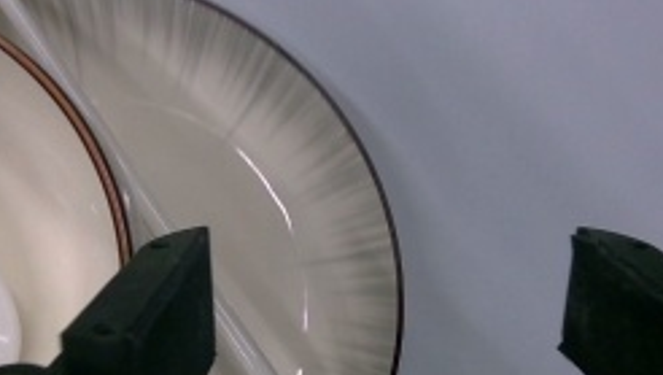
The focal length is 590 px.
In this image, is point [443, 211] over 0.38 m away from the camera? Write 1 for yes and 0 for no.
0
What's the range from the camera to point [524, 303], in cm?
20.2
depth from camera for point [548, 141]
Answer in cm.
21.0
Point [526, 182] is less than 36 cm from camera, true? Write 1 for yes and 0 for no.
1
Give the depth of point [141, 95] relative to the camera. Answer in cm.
17.3
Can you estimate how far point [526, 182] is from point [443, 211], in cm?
3.3
